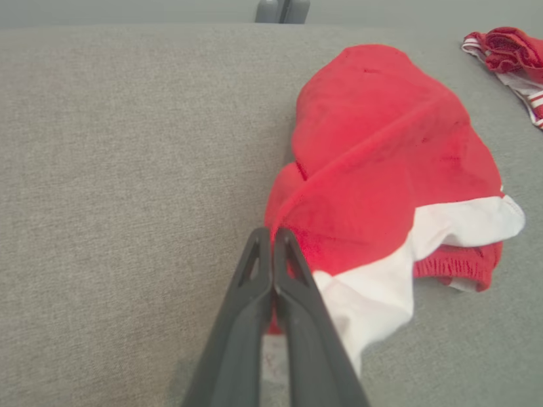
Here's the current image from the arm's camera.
dist the point at <103, 277> to the point at <180, 309> (meters)?
Answer: They're about 0.044 m apart.
Between the point at <52, 314> and the point at <88, 33>, what's the distance (meters)?
Answer: It's about 0.233 m.
Find the depth of the point at <88, 33>. Answer in meters.
Answer: The depth is 0.271 m.
Which one is deeper in the image, the point at <201, 89> or the point at <52, 314>?
Answer: the point at <201, 89>
Is the point at <162, 38> less than 0.48 m from the camera? Return a boolean.
Answer: true
